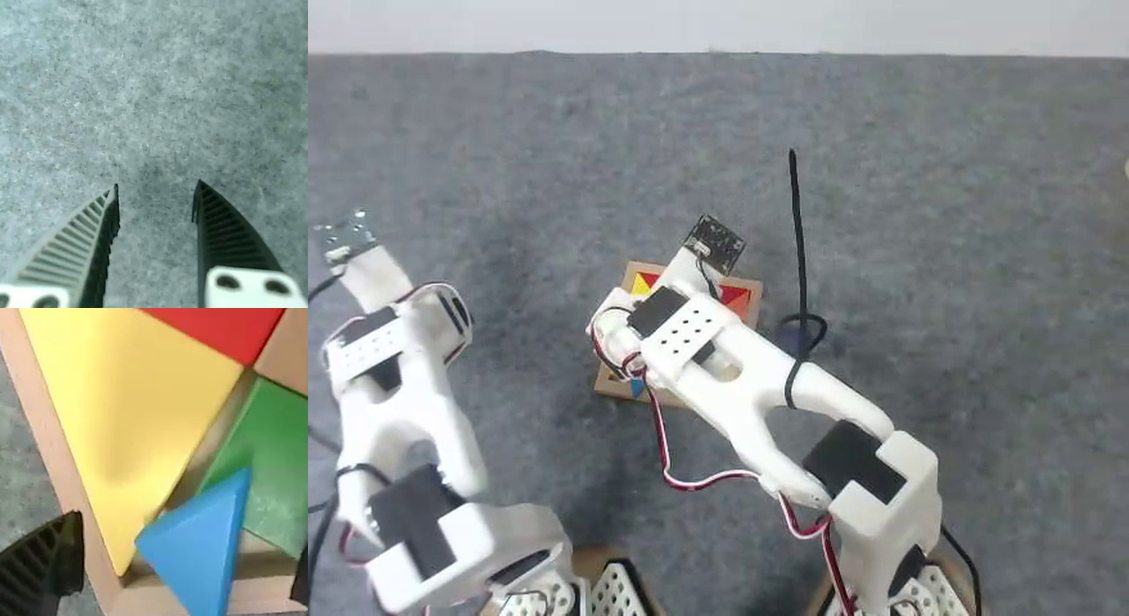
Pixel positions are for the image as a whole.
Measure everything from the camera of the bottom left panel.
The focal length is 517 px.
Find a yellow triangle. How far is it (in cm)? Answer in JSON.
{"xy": [105, 390], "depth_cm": 13.7}
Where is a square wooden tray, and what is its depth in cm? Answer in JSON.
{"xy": [4, 321], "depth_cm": 14.0}
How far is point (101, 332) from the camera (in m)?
0.132
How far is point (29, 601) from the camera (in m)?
0.097
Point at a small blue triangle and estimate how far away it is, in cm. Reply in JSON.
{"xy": [202, 526], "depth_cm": 13.0}
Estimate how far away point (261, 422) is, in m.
0.122
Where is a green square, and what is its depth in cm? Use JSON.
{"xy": [300, 464], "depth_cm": 12.2}
